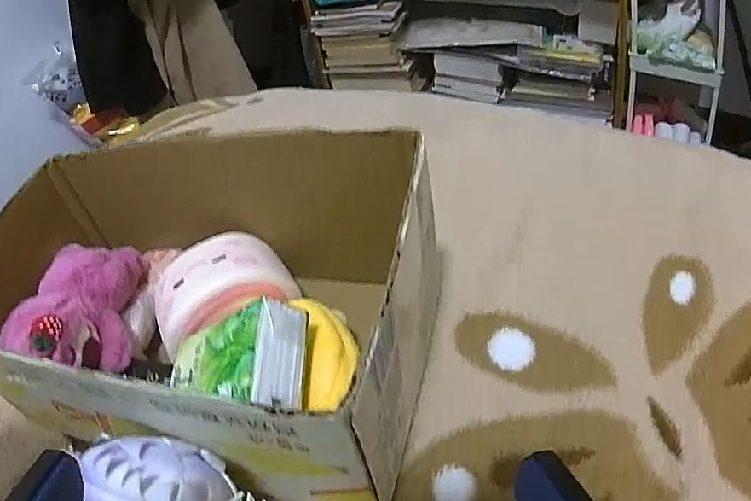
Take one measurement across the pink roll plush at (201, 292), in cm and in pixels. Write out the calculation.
Real span ≈ 7.4 cm
Edge pixels: (155, 315), (277, 255)
Span in the image = √((277 − 155)² + (315 − 255)²) = 136 px
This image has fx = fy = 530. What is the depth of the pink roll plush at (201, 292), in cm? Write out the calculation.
Distance = focal length × real span ÷ span in the image = 530 × 7.4 ÷ 136 = 28.8 cm
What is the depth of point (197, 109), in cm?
63.0
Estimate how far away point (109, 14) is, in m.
0.948
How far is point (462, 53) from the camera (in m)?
0.982
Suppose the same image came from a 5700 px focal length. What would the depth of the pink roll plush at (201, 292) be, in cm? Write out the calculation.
Distance = focal length × real span ÷ span in the image = 5700 × 7.4 ÷ 136 = 310.1 cm
